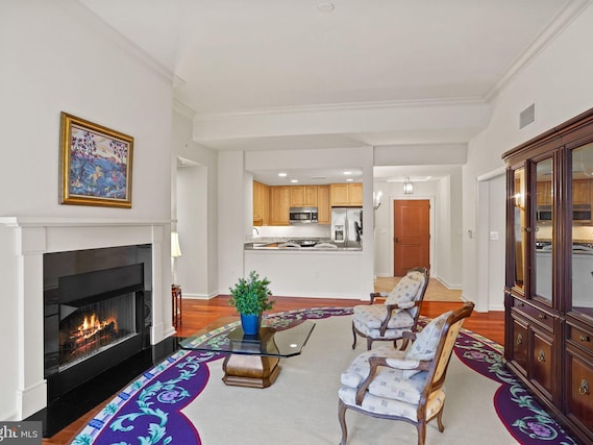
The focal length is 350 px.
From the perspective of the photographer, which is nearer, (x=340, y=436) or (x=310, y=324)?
(x=340, y=436)

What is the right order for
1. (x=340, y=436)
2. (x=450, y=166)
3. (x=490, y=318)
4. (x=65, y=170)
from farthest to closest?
(x=450, y=166)
(x=490, y=318)
(x=65, y=170)
(x=340, y=436)

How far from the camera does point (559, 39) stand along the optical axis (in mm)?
2934

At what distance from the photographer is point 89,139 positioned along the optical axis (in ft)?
9.52

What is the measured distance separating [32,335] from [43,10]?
2283 millimetres

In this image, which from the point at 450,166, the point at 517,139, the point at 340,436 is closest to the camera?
the point at 340,436

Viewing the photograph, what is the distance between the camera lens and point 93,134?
294 centimetres

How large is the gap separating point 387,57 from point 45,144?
3138 mm

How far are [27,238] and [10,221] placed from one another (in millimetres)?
180

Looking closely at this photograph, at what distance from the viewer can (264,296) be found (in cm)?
295

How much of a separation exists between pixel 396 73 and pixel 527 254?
2.39 meters

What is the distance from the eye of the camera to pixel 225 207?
6442mm

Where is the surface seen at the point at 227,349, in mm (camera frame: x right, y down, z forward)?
(-525, 974, 2679)

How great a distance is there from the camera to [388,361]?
2.01 meters

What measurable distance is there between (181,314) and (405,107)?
14.1ft

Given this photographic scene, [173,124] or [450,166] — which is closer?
[173,124]

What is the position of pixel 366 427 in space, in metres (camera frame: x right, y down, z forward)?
(0.46, 1.35, 2.29)

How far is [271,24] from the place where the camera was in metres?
2.99

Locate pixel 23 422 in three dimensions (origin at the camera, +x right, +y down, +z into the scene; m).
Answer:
(-1.79, 1.31, 2.32)

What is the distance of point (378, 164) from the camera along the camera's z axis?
19.9ft

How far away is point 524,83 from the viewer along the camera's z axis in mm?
3609

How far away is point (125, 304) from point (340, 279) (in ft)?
11.8

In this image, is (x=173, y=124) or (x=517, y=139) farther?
(x=173, y=124)
